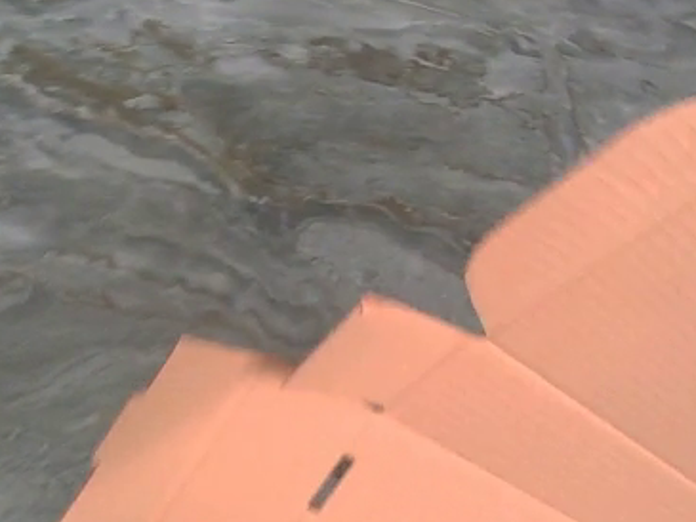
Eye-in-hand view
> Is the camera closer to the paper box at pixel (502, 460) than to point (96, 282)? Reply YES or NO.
YES
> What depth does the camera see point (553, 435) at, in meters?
About 0.238 m.
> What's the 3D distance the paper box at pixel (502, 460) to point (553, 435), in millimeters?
It's about 19 mm.
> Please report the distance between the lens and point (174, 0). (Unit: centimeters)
I'd estimate 40.2 cm.
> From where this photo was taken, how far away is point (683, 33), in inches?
About 22.7 in from the camera.
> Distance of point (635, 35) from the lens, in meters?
The camera is 0.551 m from point (635, 35).
